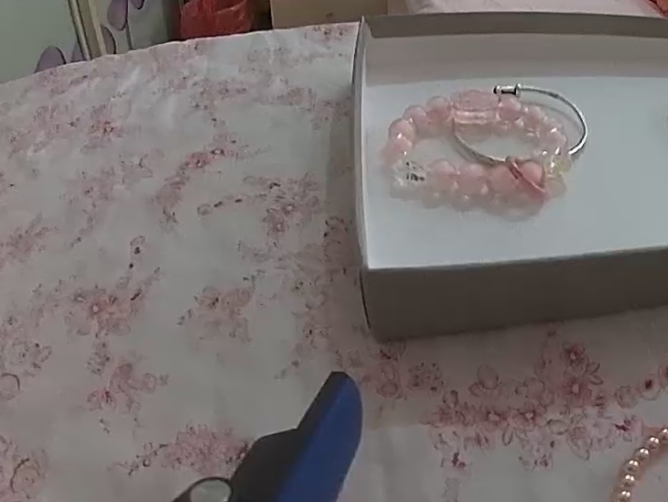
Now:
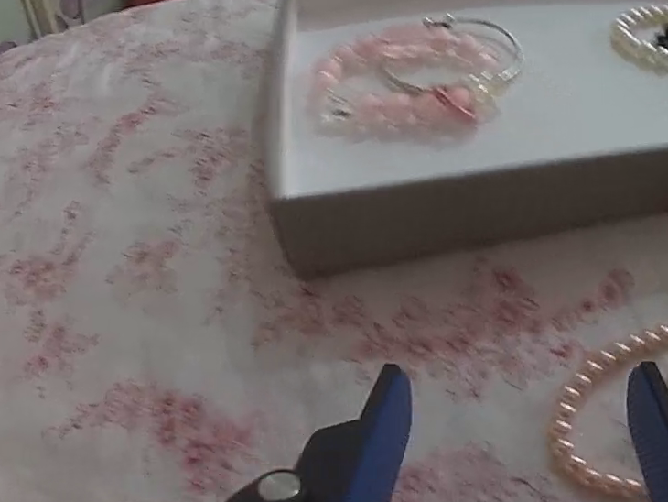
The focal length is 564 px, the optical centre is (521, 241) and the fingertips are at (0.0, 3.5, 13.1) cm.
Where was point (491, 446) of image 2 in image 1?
out of view
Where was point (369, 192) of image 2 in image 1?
[451, 268]
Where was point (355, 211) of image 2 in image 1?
[443, 286]
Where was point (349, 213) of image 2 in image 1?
[437, 288]
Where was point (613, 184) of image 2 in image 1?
out of view
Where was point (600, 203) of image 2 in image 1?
[664, 288]
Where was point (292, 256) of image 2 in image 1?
[373, 321]
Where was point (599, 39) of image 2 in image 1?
[658, 116]
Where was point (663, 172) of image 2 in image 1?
out of view
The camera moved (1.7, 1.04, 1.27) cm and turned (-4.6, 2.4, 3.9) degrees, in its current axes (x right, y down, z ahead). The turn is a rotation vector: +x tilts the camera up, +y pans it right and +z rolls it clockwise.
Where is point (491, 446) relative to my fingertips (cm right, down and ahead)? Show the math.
Match in image 1: out of view, so can't triangulate
Estimated depth ≈ 14.3 cm
Right of the camera ≈ -0.8 cm
Down from the camera ≈ 5.5 cm
From the fingertips = (right, down, depth) - fingertips = (-0.8, 5.5, 14.3) - (0.0, 3.5, 13.1) = (-0.8, 2.0, 1.2) cm
Between the fingers? no
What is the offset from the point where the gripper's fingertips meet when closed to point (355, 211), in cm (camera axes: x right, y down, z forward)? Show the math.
Match in image 1: (443, 286)
Lens distortion: small
Corrected for the turn = (443, 286) rotated by (4.6, -2.4, -3.9) degrees = (421, 247)
Disparity in x = 421 - 355 = 66 px
Pixels from centre = 421 - 521 = -100 px
Depth = (focal length × move right - pixels from centre × move ahead) / disparity = (564 × 1.7 - (-100) × 1.27) / 66 = (958.8 - (-127)) / 66 = 1085.8 / 66 = 16.5 cm
Right of the camera = (x - centre x) × depth / focal length = (355 - 521) × 16.5 / 564 = -4.9 cm
Down from the camera = (y - centre y) × depth / focal length = (211 - 241) × 16.5 / 564 = -0.9 cm
From the fingertips = (right, down, depth) - fingertips = (-4.9, -0.9, 16.5) - (0.0, 3.5, 13.1) = (-4.9, -4.4, 3.4) cm
Between the fingers? no
